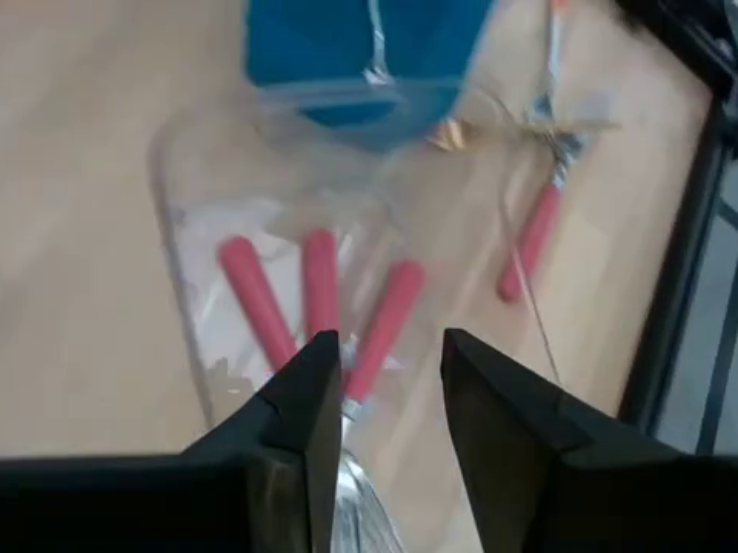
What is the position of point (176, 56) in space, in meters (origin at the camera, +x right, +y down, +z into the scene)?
(-0.115, -0.132, 0.289)

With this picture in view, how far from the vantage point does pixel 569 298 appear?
1.250 ft

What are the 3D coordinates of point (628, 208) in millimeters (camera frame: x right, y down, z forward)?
(213, -56, 425)

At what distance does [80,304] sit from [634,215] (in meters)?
0.414

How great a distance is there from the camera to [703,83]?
19.80 inches

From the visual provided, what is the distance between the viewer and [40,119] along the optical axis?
0.828 feet

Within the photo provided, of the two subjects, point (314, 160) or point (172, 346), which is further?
point (314, 160)

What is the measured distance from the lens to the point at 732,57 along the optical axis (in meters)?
0.492

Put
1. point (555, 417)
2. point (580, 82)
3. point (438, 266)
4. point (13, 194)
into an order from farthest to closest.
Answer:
point (580, 82), point (438, 266), point (13, 194), point (555, 417)

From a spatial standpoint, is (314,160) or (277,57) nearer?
(277,57)

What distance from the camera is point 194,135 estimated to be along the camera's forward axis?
0.286m

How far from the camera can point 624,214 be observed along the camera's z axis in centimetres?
42.3

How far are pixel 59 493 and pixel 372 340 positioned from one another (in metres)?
0.268

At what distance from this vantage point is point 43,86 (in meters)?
0.256

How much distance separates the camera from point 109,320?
0.250 m

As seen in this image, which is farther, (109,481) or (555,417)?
(555,417)

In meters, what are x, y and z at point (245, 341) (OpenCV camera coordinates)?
(-0.070, 0.037, 0.277)

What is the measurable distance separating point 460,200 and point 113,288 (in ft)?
0.759

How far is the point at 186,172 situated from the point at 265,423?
9.72 inches

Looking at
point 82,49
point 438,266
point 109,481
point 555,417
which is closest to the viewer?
point 109,481

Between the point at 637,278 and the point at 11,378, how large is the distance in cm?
43.3

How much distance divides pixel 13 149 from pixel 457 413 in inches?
10.52

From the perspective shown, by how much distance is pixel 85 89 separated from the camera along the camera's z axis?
10.42 inches
